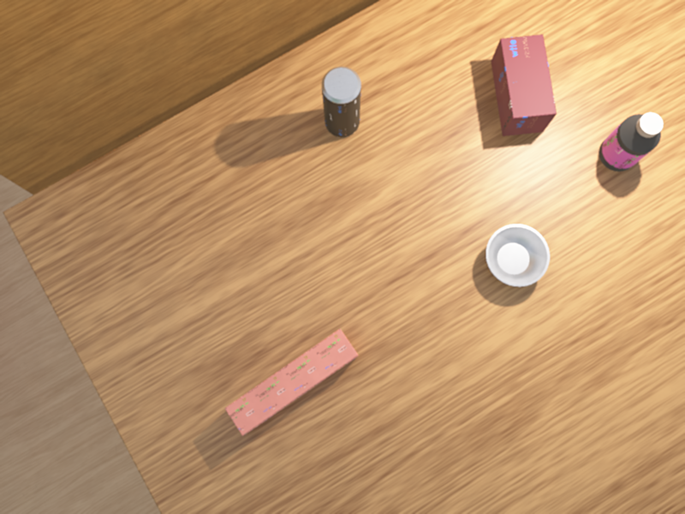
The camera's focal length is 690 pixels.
[INFO] distance from camera to the bottle at (631,141): 94.4 cm.
[INFO] depth of the box at (523,85): 98.3 cm.
[INFO] the can at (342,101) camera depth: 91.6 cm.
[INFO] pixel (538,234) depth estimate: 98.2 cm.
[INFO] pixel (615,186) distance from lens: 102.6 cm.
[INFO] the bowl at (517,255) depth: 100.4 cm.
[INFO] pixel (452,417)-to-pixel (17,414) depth gap: 92.1 cm.
[INFO] camera-nearest of pixel (320,355) and pixel (318,26): Pixel (320,355).
